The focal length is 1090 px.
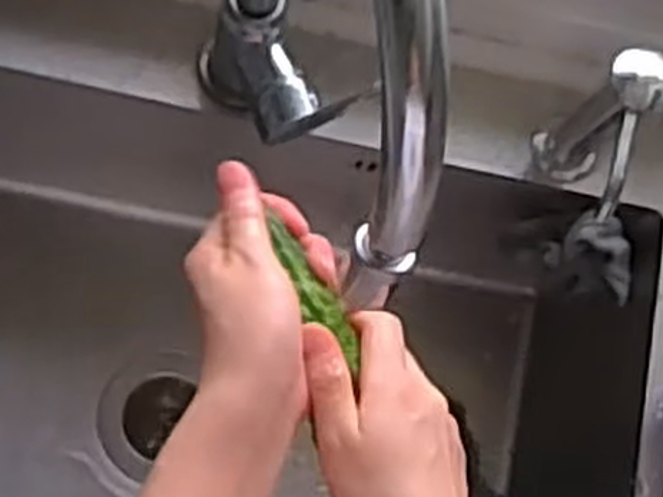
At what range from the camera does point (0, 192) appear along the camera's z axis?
33.59 inches

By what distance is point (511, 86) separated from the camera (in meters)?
0.745

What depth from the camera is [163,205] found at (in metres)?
0.884

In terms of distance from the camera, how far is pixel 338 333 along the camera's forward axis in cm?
53.9

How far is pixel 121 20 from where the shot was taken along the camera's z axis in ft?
2.304

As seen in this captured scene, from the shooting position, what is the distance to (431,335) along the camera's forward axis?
0.941 meters

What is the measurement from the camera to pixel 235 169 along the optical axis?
0.541m

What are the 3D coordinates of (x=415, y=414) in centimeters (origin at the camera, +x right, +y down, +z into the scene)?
(4.0, 8.0, 51.6)

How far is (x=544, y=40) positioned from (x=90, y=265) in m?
0.375

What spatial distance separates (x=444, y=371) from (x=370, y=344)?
0.419m

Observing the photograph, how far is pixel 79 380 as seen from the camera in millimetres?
839

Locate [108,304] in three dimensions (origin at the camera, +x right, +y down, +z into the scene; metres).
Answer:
(-0.176, 0.045, 0.847)

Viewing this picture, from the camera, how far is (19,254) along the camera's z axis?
84.9 centimetres

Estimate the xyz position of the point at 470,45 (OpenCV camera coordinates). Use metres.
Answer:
(0.091, -0.133, 0.753)
